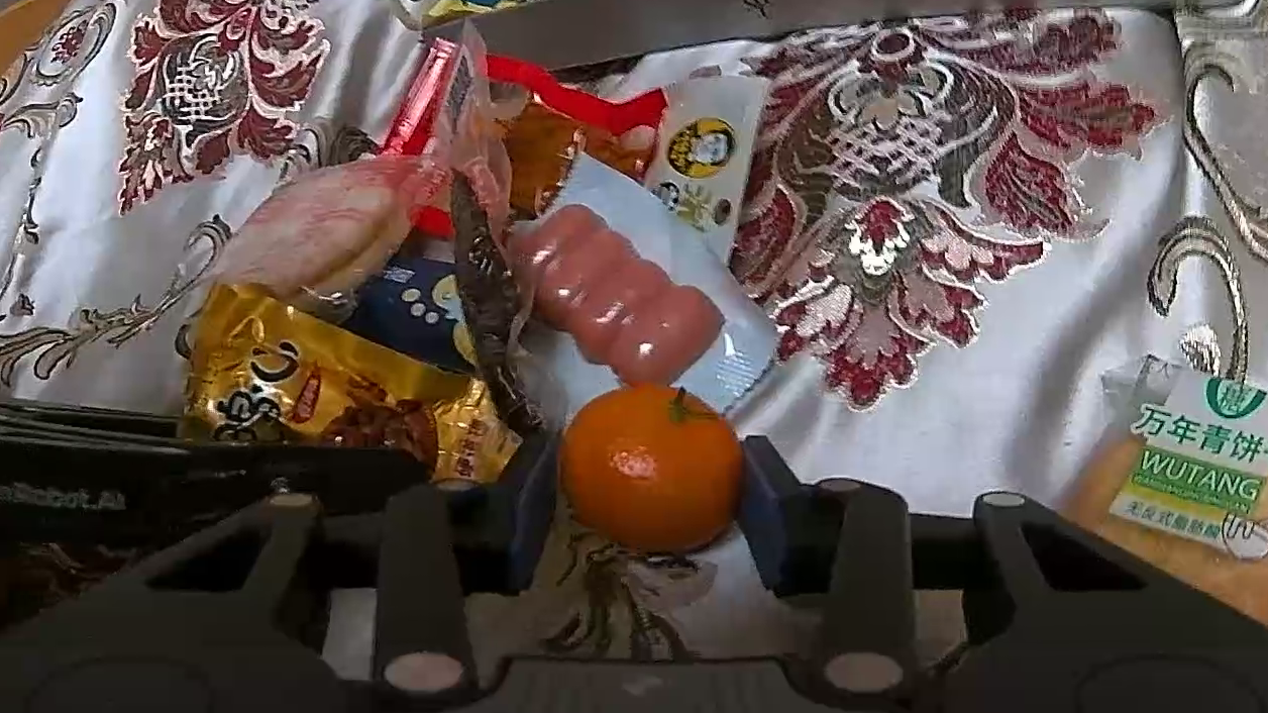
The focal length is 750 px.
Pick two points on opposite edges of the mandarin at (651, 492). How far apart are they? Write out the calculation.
Real span ≈ 3.1 cm
Endpoints: (651, 386), (651, 552)
Apparent span = 552 - 386 = 166 px
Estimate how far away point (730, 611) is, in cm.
13.7
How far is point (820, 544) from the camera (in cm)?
9.6
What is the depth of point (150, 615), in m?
0.054
